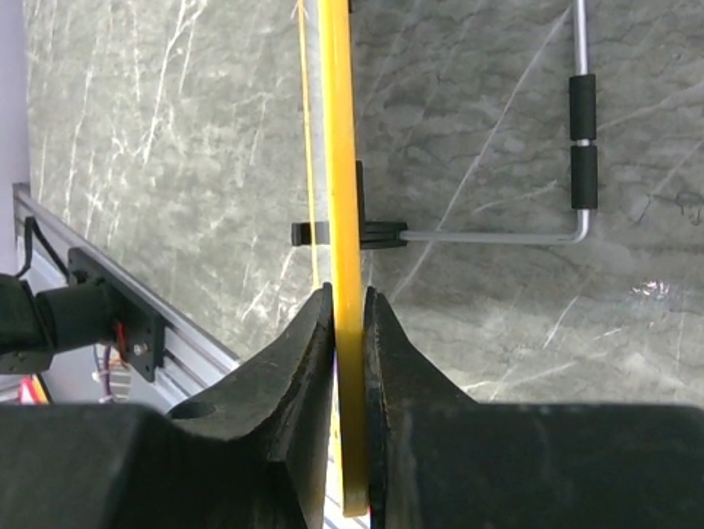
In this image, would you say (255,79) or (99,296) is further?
(99,296)

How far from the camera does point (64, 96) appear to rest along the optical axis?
2.004 ft

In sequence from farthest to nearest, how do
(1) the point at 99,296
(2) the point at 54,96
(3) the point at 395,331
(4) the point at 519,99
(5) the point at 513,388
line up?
1. (2) the point at 54,96
2. (1) the point at 99,296
3. (5) the point at 513,388
4. (4) the point at 519,99
5. (3) the point at 395,331

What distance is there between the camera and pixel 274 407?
0.08 metres

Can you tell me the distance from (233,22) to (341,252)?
0.32 metres

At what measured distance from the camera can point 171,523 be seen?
0.115ft

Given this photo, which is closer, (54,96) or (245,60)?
(245,60)

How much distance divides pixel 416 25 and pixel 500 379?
0.18 meters

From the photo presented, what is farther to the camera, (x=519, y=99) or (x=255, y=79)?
(x=255, y=79)

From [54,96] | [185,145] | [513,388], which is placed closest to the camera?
[513,388]

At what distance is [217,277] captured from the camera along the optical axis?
17.75 inches

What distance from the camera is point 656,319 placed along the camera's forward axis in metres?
0.22

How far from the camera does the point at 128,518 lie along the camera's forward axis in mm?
32

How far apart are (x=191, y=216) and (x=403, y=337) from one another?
0.38m

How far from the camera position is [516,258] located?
0.866ft

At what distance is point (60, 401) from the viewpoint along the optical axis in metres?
0.77

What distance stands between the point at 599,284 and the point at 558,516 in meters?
0.23

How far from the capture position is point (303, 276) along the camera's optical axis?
37.6 centimetres

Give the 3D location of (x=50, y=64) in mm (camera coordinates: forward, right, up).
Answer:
(628, -333, 221)

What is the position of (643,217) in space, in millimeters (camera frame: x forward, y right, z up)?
(221, 115, 18)

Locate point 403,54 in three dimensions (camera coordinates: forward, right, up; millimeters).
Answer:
(289, 26, 108)

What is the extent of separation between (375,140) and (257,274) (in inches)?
5.86

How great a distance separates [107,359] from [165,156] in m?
0.27
